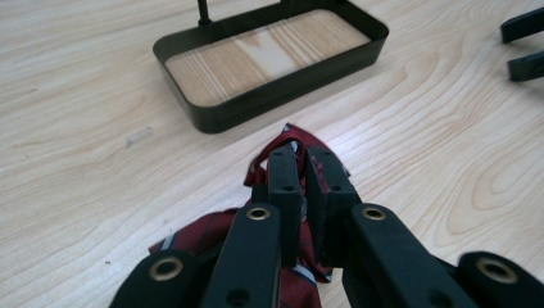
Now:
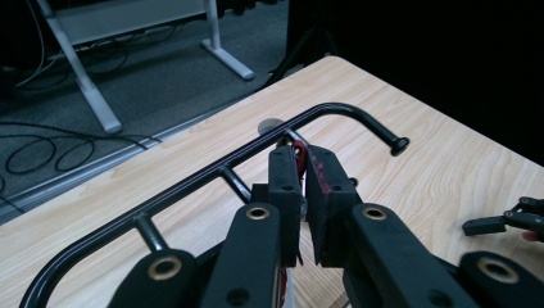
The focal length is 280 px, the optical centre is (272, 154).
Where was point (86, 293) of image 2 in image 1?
[109, 36]
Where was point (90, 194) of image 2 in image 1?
out of view
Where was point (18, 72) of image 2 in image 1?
out of view
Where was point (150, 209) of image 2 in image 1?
moved
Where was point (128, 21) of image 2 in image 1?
out of view
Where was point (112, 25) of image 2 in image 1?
out of view
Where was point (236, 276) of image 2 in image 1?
on the gripper
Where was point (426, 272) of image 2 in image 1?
on the gripper
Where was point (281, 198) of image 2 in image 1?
on the gripper
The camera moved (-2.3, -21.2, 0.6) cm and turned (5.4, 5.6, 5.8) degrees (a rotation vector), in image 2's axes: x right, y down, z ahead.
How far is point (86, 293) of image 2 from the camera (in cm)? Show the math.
In image 1: (109, 36)
Lens distortion: small
Without the rotation = (109, 36) rotated by (-5.4, -5.6, -5.8) degrees = (66, 78)
Disparity in y = 78 - 293 = -215 px
Pixels from centre = 78 - 154 = -76 px
Depth = (focal length × move down - pixels from centre × move ahead) / disparity = (280 × (-21.2) - (-76) × 0.6) / (-215) = (-5936 - (-45.6)) / (-215) = -5890.4 / (-215) = 27.4 cm
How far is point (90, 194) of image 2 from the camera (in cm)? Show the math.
In image 1: out of view, so can't triangulate
Depth by eye ≈ 33.9 cm
